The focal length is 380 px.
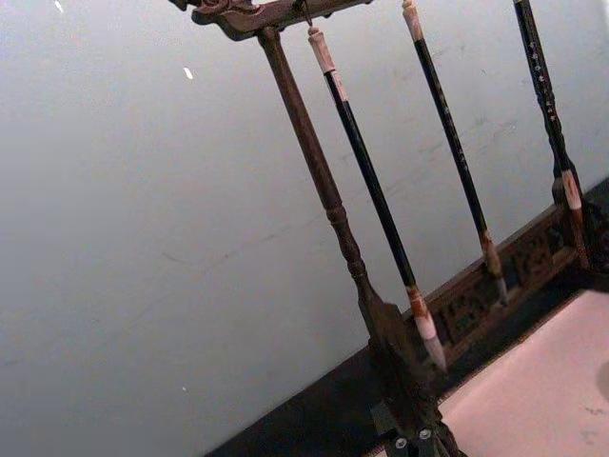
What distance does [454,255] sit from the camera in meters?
0.485

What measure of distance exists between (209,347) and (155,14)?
1.056 ft

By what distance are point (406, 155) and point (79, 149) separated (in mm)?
338

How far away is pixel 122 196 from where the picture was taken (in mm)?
341

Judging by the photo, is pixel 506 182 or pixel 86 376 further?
pixel 506 182

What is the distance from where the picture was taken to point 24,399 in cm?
34.0

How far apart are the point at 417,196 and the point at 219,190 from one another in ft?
0.778

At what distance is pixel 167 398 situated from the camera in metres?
0.386

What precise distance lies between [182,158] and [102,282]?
0.137m

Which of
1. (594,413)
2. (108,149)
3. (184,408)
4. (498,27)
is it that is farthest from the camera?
(498,27)

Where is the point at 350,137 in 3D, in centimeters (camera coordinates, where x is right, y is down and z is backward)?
(2.7, -5.2, -23.1)

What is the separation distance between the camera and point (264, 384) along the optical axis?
1.378ft

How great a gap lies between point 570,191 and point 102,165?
398 millimetres

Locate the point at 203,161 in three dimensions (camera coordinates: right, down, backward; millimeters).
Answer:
(-99, -59, -360)

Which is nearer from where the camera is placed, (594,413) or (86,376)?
(594,413)

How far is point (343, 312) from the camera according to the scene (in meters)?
0.441

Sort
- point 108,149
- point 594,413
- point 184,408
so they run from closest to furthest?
point 594,413
point 108,149
point 184,408

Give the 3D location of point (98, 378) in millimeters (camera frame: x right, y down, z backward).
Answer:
(-201, 150, -359)

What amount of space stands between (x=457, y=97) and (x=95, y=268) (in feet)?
1.440

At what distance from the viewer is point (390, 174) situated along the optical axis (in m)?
0.438

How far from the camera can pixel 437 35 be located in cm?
43.1

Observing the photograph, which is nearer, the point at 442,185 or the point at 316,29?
the point at 316,29

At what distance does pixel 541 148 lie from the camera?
20.24 inches
